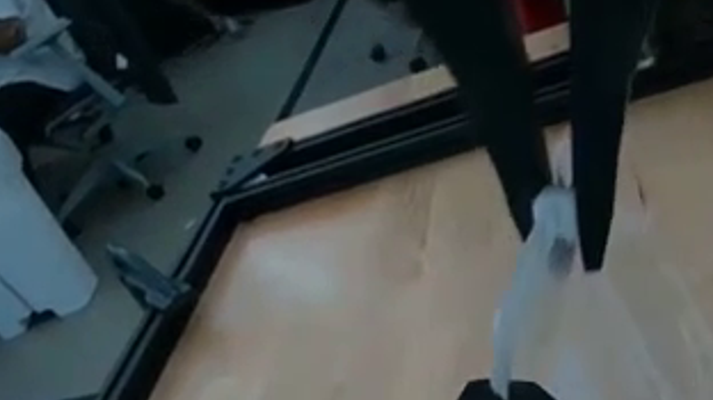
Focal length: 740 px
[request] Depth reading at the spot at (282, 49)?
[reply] 4.00 m
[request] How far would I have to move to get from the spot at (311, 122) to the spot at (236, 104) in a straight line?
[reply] 2.95 m
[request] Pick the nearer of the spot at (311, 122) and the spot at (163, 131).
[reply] the spot at (311, 122)
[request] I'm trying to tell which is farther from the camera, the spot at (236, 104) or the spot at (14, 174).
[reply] the spot at (236, 104)
